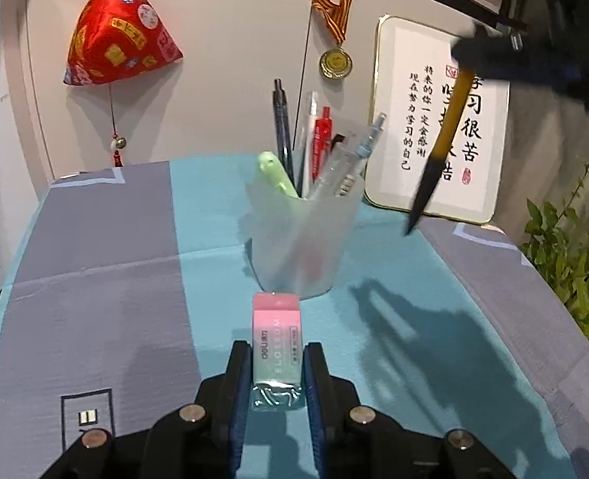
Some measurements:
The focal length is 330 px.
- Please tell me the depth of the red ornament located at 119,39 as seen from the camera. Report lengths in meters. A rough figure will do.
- 0.32 meters
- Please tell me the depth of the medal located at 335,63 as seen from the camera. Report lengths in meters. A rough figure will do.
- 0.56 meters
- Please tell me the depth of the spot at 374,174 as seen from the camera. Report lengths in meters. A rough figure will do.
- 0.36 meters
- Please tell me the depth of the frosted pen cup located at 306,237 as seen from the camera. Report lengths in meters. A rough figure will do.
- 0.21 meters
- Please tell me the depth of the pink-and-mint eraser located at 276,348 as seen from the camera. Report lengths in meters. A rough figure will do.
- 0.12 meters
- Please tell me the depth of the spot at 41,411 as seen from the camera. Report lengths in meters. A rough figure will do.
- 0.14 meters
